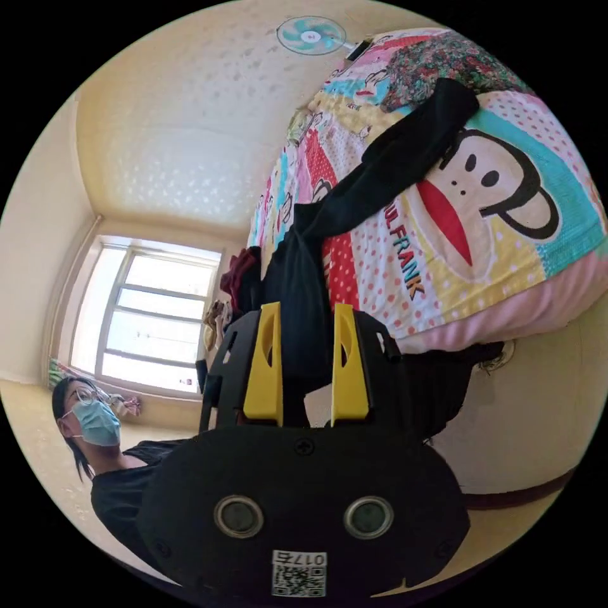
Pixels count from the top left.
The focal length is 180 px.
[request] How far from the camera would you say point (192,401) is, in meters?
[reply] 1.385
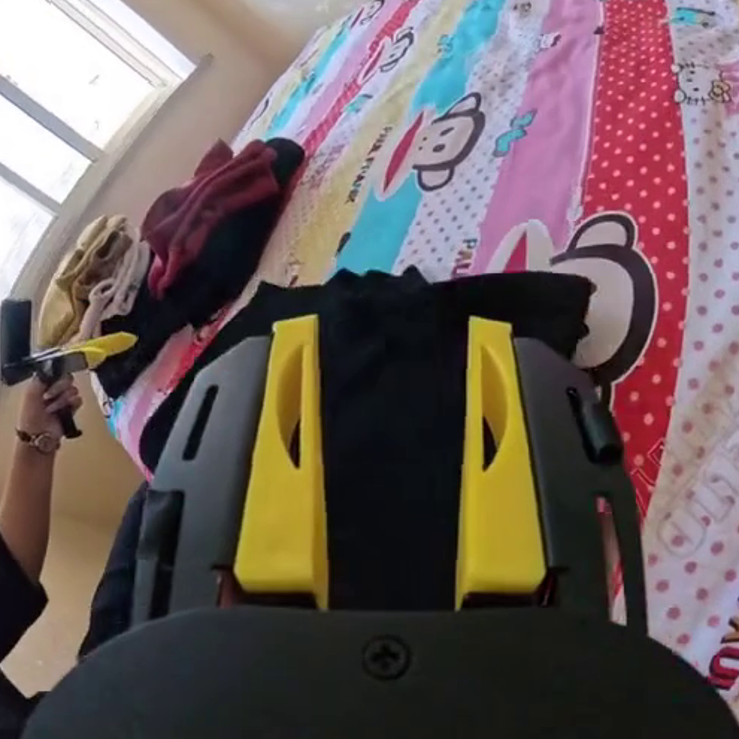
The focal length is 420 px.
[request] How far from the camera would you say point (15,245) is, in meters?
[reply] 1.233
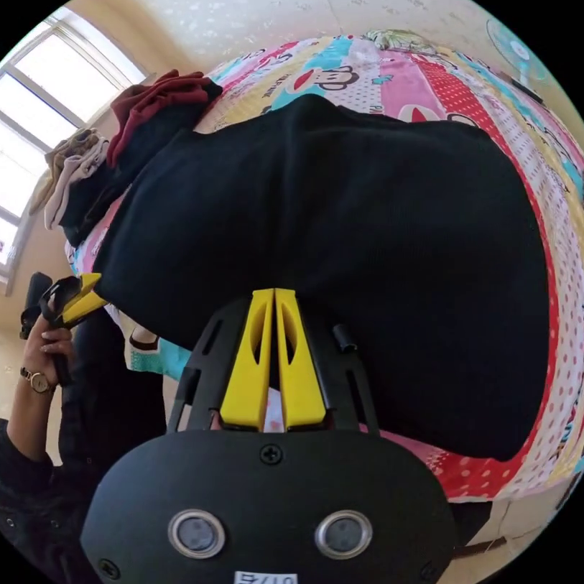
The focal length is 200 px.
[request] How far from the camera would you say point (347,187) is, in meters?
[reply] 0.140
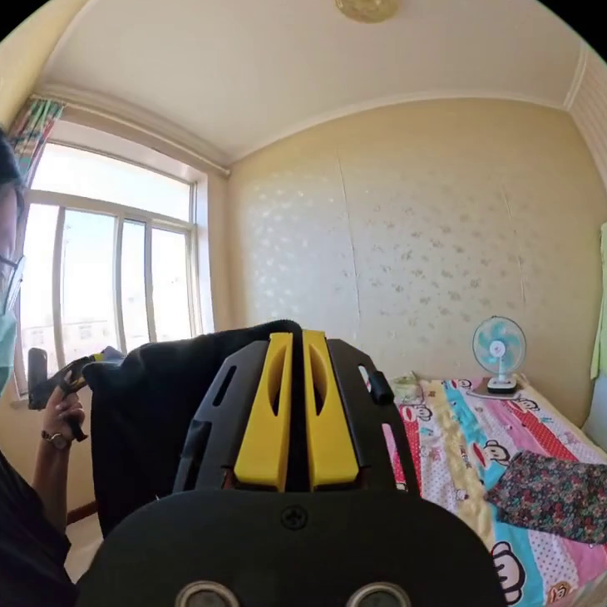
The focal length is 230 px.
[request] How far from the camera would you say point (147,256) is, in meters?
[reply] 1.615
